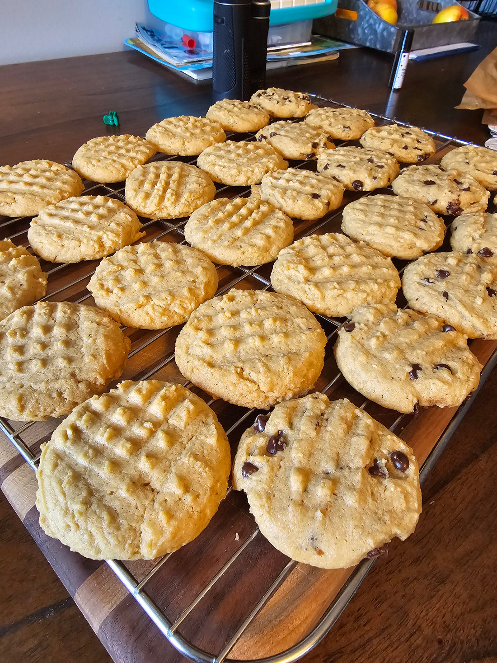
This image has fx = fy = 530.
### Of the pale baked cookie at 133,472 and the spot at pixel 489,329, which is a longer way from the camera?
The spot at pixel 489,329, I'd say.

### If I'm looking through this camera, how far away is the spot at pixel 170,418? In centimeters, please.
The spot at pixel 170,418 sits about 21.5 cm away.

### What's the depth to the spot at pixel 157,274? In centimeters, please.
It's about 26.9 cm away.

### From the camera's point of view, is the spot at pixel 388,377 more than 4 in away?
yes

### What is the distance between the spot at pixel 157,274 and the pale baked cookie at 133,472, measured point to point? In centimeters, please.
Looks like 10.7 cm.

